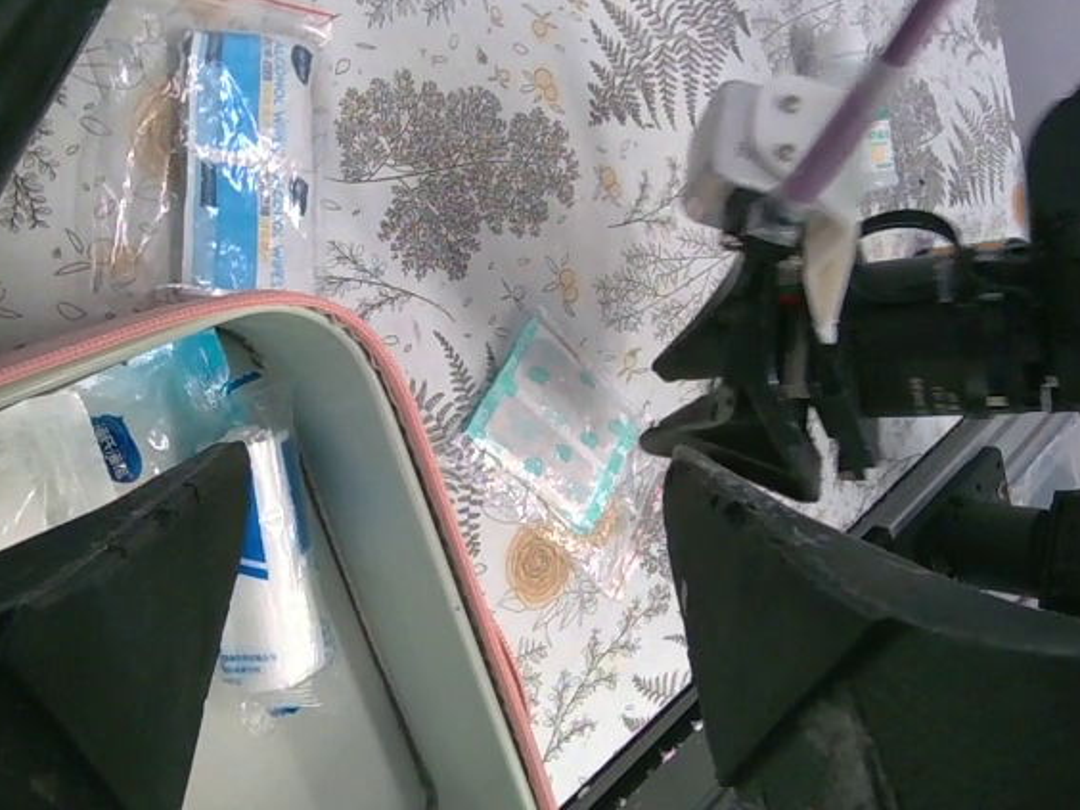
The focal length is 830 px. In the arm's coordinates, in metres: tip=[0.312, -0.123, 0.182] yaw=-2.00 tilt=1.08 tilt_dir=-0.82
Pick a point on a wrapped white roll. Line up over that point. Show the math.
Wrapped white roll: pixel (274, 562)
Spot straight below the gripper: (169, 445)
Gap right in the image ≈ 0.021 m
Gap up in the image ≈ -0.036 m
Image right, in the arm's axes = (cos(yaw), sin(yaw)) = (cos(-2.00), sin(-2.00)) = (-0.416, -0.909)
Image up, in the arm's axes = (-sin(yaw), cos(yaw)) = (0.909, -0.416)
Move = gap right × image right + gap up × image up = 0.021 × (-0.416, -0.909) + (-0.036) × (0.909, -0.416) = (-0.041, -0.004) m
Goal = tip + move = (0.312, -0.123) + (-0.041, -0.004) = (0.271, -0.127) m
Distance to move = √((-0.041)² + (-0.004)²) = 0.041 m
Lined up before the move (within 0.02 m)? 0.041 ≥ 0.02, so no
